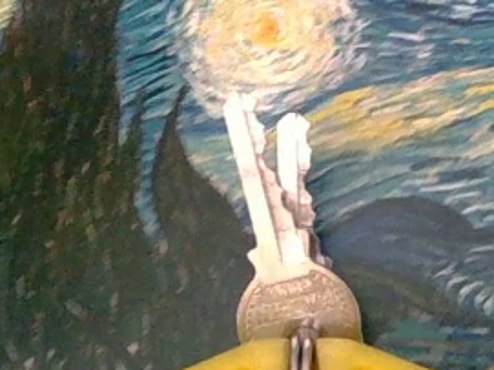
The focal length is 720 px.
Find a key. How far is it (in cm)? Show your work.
Location: (294, 292)
Endpoints: (286, 116), (299, 327)
Span in pixels = sqrt((299 - 286)**2 + (327 - 116)**2) = 211 px
Real span ~ 3.3 cm
Depth = focal length * real span / span in pixels = 720 * 3.3 / 211 = 11.3 cm
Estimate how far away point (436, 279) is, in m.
0.103
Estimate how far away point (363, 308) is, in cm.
10.3
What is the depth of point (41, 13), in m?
0.131
